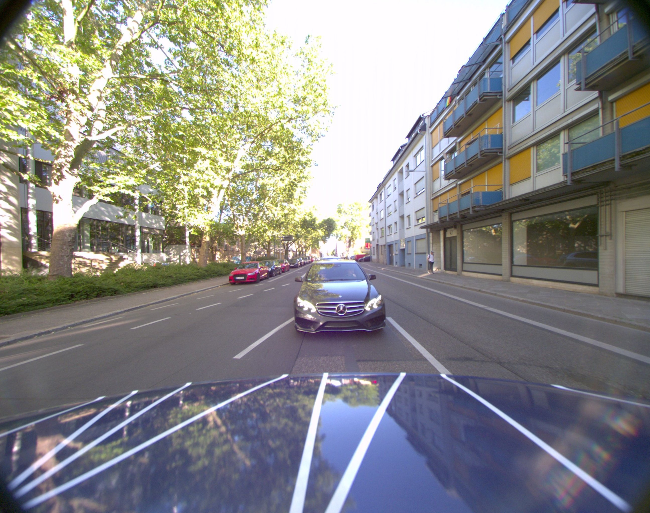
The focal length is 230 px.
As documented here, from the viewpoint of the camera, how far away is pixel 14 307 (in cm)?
633

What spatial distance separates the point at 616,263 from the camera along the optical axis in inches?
273

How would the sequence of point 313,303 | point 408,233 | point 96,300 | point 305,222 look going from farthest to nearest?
1. point 305,222
2. point 408,233
3. point 96,300
4. point 313,303

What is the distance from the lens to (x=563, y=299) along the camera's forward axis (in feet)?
24.8

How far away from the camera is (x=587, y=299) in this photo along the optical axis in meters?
7.43

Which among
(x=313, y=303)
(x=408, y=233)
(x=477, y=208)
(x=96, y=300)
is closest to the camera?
(x=313, y=303)

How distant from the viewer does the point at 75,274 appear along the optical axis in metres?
9.46

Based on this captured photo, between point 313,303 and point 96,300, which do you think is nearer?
point 313,303

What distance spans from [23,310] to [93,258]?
498 inches

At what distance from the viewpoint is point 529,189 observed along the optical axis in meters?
9.94

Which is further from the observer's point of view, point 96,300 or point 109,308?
point 96,300

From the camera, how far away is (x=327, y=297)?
4534 mm

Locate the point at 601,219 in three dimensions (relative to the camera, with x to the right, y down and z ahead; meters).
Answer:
(8.70, -1.24, 7.22)

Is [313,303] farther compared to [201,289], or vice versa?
[201,289]

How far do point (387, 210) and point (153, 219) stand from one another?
3096cm

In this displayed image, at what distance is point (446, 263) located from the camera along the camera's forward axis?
17.1 m

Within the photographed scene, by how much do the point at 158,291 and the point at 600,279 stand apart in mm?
17793

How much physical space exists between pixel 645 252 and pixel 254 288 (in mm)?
14617

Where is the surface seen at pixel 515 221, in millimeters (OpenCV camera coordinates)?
(8866, -1745, 10684)

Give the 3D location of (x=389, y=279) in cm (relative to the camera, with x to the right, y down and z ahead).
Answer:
(439, 141, 1577)

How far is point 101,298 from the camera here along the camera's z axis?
883cm

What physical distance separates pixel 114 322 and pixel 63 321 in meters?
1.29

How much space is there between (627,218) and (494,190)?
5783 mm
